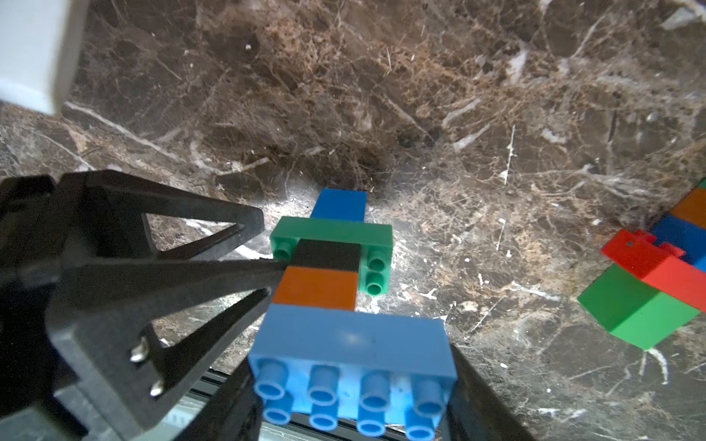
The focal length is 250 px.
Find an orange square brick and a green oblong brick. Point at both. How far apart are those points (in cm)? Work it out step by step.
Orange square brick: pixel (310, 287), depth ~ 10.0 cm
Green oblong brick: pixel (371, 236), depth ~ 12.9 cm
Offset across the image ~ 3.2 cm
Depth offset = 12.9 - 10.0 = 2.9 cm
Straight-line distance = sqrt(offset across the image**2 + depth offset**2) = sqrt(3.2**2 + 2.9**2) = 4.3 cm
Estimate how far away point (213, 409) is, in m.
0.06
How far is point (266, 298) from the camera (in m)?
0.12
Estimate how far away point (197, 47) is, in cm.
15.0
